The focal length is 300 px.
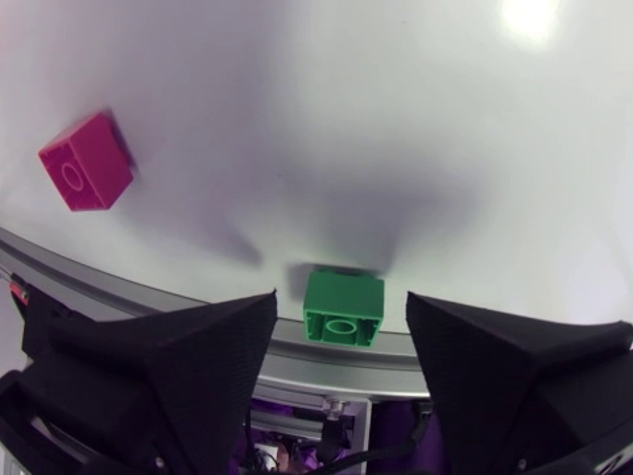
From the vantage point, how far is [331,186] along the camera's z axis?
0.099 meters

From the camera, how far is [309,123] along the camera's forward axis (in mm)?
83

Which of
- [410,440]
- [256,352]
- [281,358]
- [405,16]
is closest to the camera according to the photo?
[405,16]

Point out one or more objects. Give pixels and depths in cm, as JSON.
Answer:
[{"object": "dark green brick", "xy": [340, 306], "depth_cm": 11.8}]

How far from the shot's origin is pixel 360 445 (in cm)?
14.0

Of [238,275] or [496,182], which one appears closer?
[496,182]

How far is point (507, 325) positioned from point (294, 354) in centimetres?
12.5

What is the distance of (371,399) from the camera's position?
0.153m

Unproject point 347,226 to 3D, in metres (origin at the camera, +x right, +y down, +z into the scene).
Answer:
(0.012, -0.004, 0.112)

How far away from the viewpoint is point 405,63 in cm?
6.5

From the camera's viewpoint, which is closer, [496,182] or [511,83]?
[511,83]

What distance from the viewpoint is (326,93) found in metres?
0.076

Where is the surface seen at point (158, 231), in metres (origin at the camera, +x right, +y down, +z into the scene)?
(-0.079, -0.002, 0.135)

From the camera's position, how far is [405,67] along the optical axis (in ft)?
0.217

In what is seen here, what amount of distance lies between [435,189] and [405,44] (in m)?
0.049

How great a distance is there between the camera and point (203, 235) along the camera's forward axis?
0.131 m

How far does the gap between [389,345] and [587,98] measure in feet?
0.515

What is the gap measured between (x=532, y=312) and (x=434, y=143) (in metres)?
0.131
